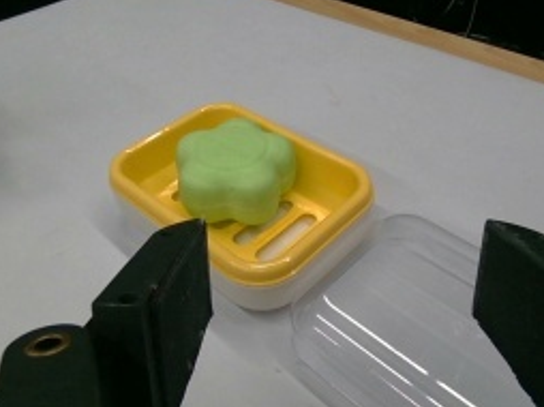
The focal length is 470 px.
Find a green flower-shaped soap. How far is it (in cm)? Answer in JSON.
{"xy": [236, 157], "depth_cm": 23.8}
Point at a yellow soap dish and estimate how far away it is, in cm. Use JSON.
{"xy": [328, 225], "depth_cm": 21.8}
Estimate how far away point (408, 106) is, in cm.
34.8
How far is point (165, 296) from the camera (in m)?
0.07
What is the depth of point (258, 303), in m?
0.21
